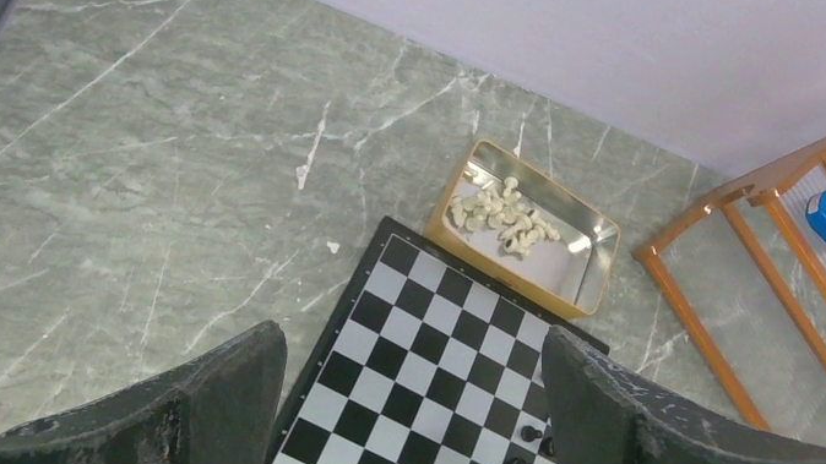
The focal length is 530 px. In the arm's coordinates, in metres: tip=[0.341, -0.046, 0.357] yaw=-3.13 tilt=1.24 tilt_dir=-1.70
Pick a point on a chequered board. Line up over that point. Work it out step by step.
Chequered board: at (414, 399)
Spot straight below the gripper: (278, 405)
Error right in the image ~ 0.119 m
Error up in the image ~ 0.009 m
Image right, in the arm's axes = (cos(yaw), sin(yaw)) = (cos(-3.13), sin(-3.13)) = (-1.000, -0.012)
Image up, in the arm's axes = (-sin(yaw), cos(yaw)) = (0.012, -1.000)
Move = error right * image right + error up * image up = 0.119 * (-1.000, -0.012) + 0.009 * (0.012, -1.000) = (-0.119, -0.010) m
Target = tip + move = (0.341, -0.046) + (-0.119, -0.010) = (0.222, -0.056) m
Distance to move = sqrt((-0.119)**2 + (-0.010)**2) = 0.119 m
Lined up before moving (within 0.02 m)? 0.119 >= 0.02, so no
